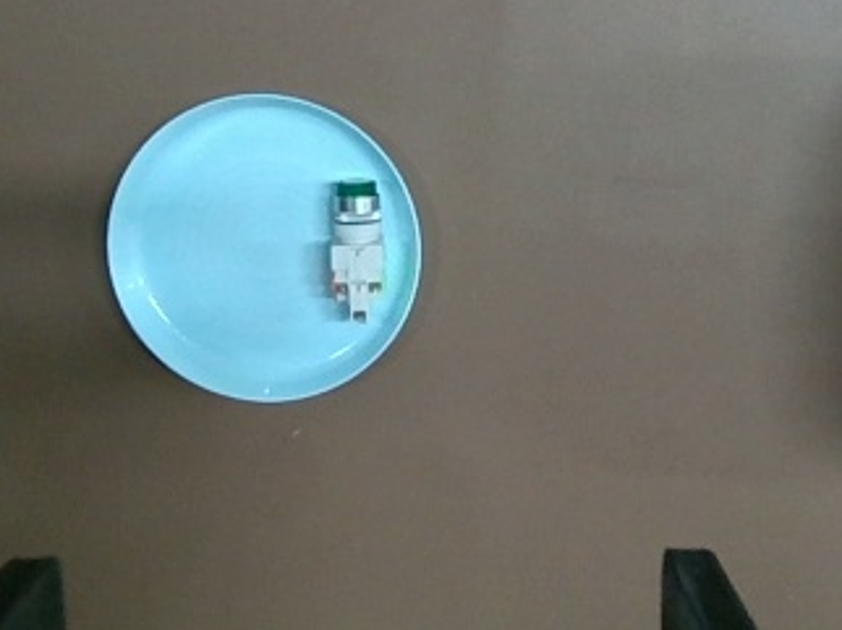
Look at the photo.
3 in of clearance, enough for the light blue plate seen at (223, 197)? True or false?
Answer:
False
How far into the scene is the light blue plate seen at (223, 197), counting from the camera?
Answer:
605 mm
